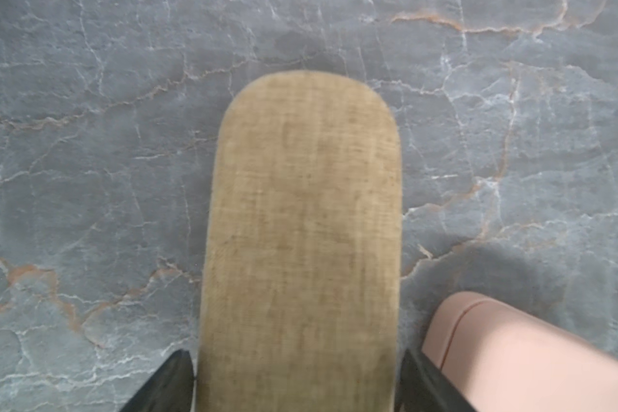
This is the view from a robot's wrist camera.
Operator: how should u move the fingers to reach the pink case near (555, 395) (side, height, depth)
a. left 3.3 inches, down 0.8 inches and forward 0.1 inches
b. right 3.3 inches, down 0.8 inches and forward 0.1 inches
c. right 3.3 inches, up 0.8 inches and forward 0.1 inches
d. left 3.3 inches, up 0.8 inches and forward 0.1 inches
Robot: b
